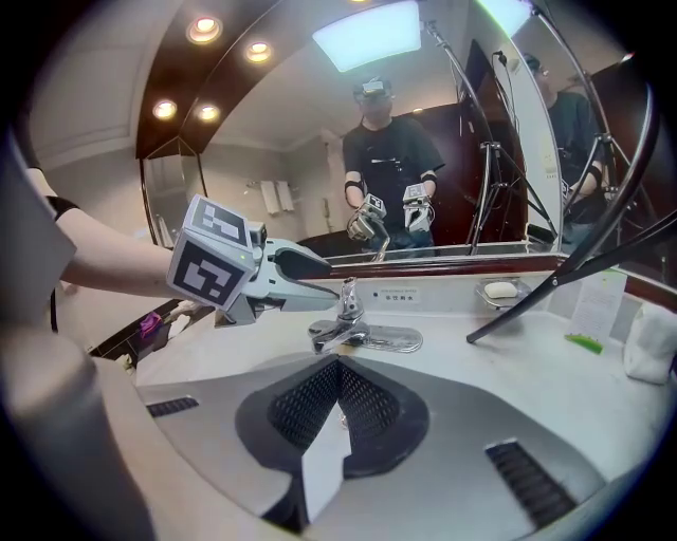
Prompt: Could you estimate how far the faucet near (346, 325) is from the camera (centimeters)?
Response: approximately 28.8 centimeters

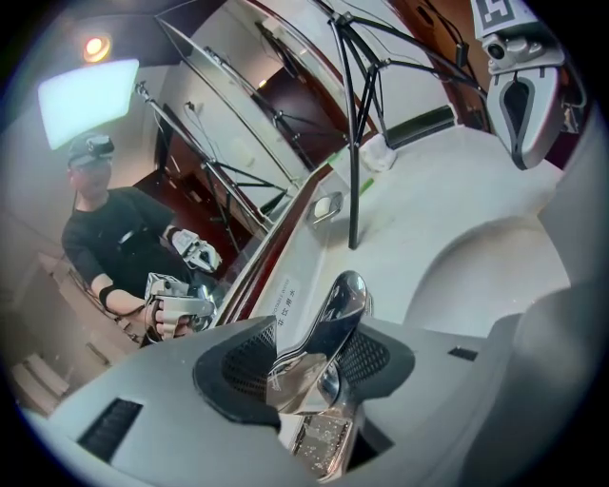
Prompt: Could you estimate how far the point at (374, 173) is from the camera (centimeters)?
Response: approximately 47.1 centimeters

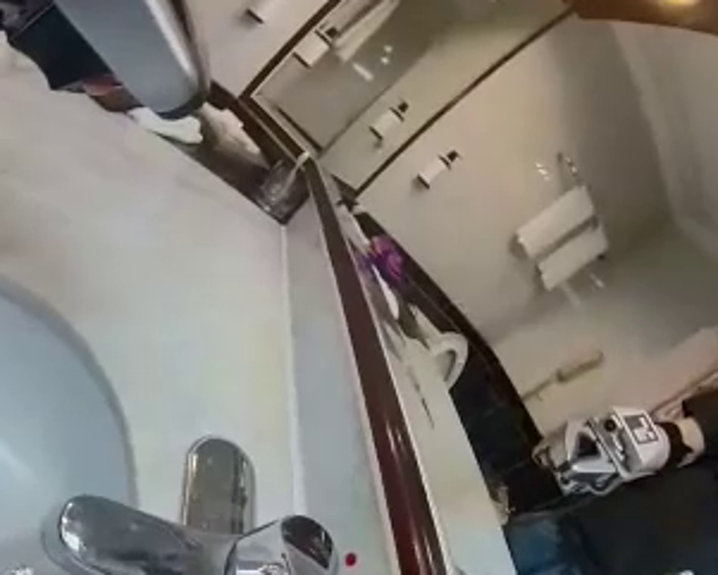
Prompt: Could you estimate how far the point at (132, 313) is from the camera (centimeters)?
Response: approximately 31.4 centimeters

